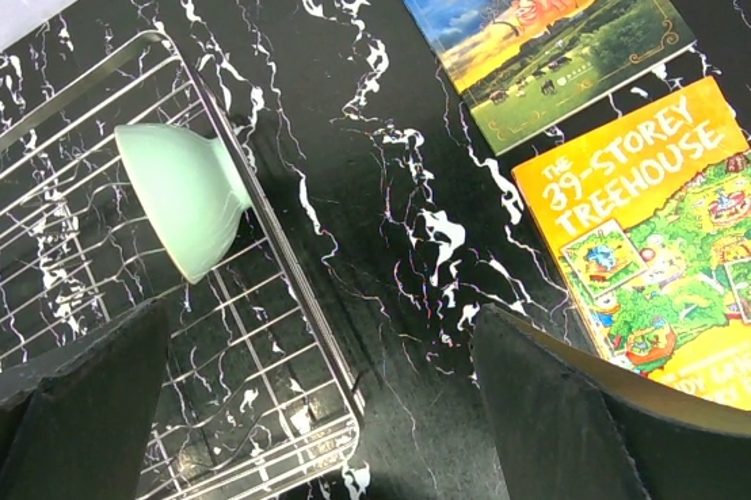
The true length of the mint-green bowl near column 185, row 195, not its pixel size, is 98 mm.
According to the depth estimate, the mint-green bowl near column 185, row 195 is 330 mm from the camera.
